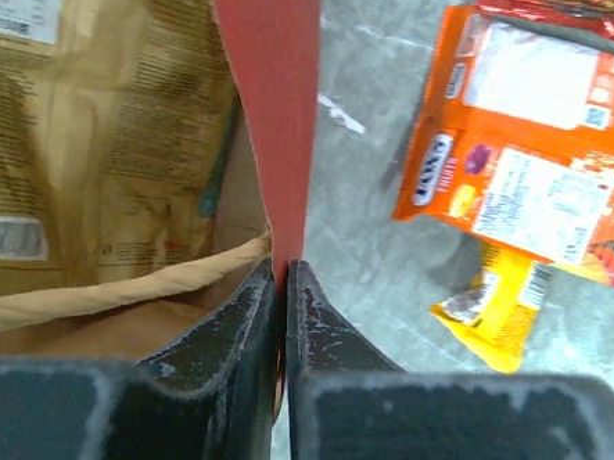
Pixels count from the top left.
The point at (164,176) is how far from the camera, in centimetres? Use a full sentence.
The distance from the camera to the point at (164,176) is 36.4 centimetres.
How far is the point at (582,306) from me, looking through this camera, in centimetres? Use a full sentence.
The point at (582,306) is at a depth of 34.3 centimetres.
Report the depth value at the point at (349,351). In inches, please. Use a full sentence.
The point at (349,351) sits 3.3 inches from the camera.
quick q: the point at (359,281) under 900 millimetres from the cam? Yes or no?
yes
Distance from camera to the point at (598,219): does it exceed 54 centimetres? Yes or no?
no
